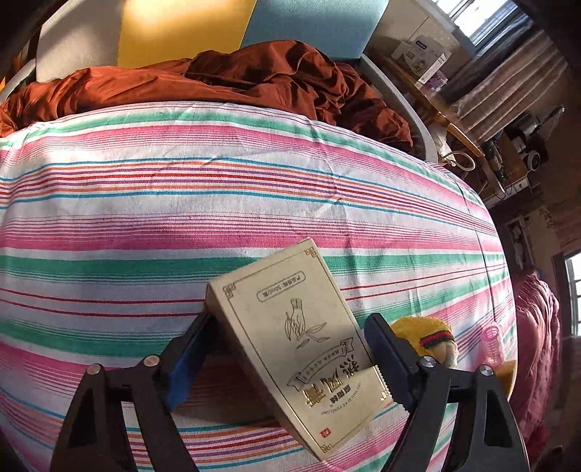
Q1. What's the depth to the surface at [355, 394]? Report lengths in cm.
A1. I'd say 8.4 centimeters.

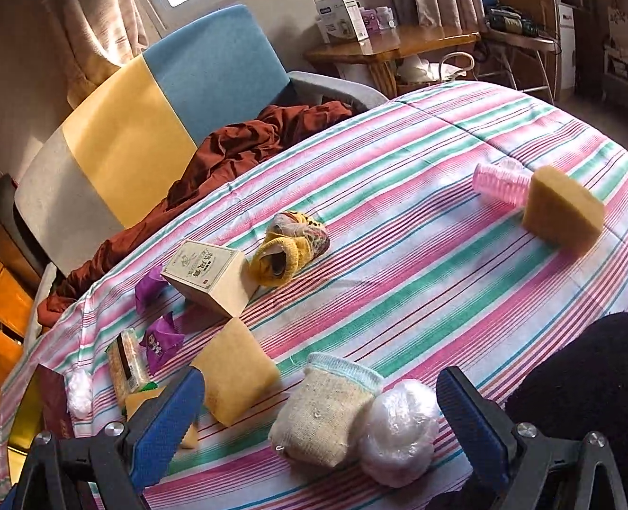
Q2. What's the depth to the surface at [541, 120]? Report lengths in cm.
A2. I'd say 32.1 centimeters.

